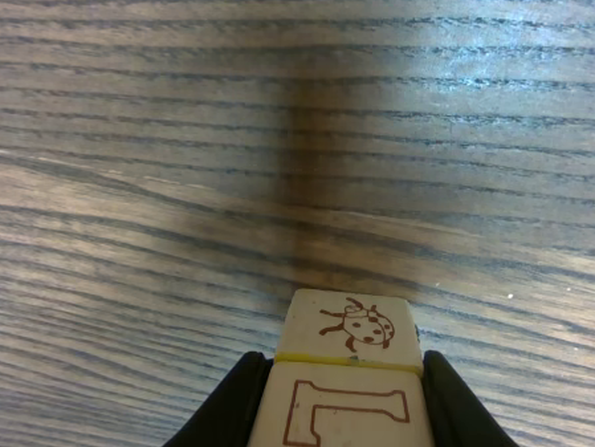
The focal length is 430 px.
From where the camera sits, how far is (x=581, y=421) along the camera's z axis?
11.2 centimetres

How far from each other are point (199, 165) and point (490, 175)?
0.233 ft

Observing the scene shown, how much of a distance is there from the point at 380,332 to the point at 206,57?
75 millimetres

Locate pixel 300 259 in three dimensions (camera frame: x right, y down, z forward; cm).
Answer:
(0.1, 0.9, 11.2)

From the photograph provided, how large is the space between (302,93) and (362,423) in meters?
0.07

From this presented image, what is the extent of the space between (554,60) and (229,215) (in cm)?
8.4

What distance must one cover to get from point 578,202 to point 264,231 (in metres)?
0.08

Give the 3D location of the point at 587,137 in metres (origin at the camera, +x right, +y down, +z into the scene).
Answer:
(0.067, -0.020, 0.094)

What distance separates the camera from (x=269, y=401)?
7.6 cm

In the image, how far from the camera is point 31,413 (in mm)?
137

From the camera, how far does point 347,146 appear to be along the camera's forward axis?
0.10m

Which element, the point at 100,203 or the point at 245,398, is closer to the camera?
the point at 245,398

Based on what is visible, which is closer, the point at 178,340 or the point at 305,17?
the point at 305,17

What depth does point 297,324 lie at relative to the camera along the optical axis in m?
0.10

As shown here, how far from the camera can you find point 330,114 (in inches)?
3.99

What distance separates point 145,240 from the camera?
11.7cm

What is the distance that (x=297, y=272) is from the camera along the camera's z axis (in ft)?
0.37

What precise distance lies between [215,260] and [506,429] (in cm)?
9.4

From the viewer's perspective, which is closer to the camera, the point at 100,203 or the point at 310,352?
the point at 310,352

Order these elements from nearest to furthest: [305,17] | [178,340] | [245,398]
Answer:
[245,398], [305,17], [178,340]

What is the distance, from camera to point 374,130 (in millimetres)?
101

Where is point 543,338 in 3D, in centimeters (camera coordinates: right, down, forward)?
(6.5, 3.0, 10.8)

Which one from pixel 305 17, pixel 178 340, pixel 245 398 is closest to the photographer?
pixel 245 398
